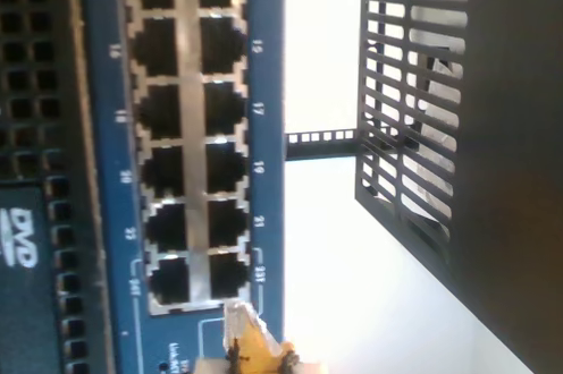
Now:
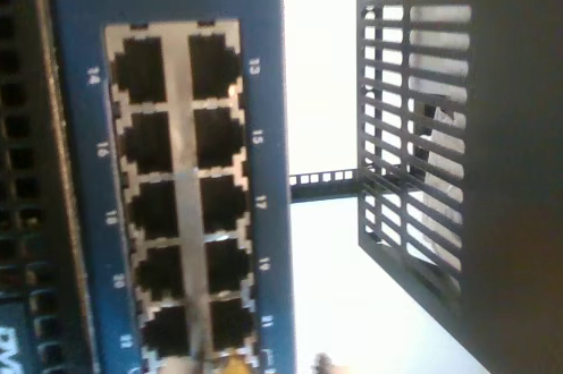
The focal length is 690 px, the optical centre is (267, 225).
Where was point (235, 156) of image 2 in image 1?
[236, 64]
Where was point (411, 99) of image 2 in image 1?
[411, 51]
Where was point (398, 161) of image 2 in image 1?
[397, 114]
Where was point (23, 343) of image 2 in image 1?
[38, 225]
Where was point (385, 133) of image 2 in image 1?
[385, 86]
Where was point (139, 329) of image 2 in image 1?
[142, 223]
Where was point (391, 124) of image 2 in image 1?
[391, 77]
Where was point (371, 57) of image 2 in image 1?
[375, 10]
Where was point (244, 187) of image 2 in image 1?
[243, 94]
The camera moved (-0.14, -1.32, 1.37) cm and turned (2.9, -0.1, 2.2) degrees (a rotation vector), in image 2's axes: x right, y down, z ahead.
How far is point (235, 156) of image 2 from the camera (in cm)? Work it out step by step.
Same point in image 1: (236, 64)
Lens distortion: small
With the camera's turn undone = (236, 64) rotated by (-2.9, 0.1, -2.2) degrees = (232, 102)
Disparity in y = 102 - 156 = -54 px
Pixels from centre = 102 - 225 = -123 px
Depth = (focal length * move down - pixels from centre * move ahead) / disparity = (690 * (-1.32) - (-123) * 1.37) / (-54) = (-910.8 - (-168.51)) / (-54) = -742.29 / (-54) = 13.7 cm
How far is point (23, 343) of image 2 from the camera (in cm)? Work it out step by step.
Same point in image 1: (38, 225)
Lens distortion: small
With the camera's turn undone = (38, 225) rotated by (-2.9, 0.1, -2.2) degrees = (40, 269)
Disparity in y = 269 - 343 = -74 px
Pixels from centre = 269 - 225 = 44 px
Depth = (focal length * move down - pixels from centre * move ahead) / disparity = (690 * (-1.32) - 44 * 1.37) / (-74) = (-910.8 - 60.28) / (-74) = -971.08 / (-74) = 13.1 cm
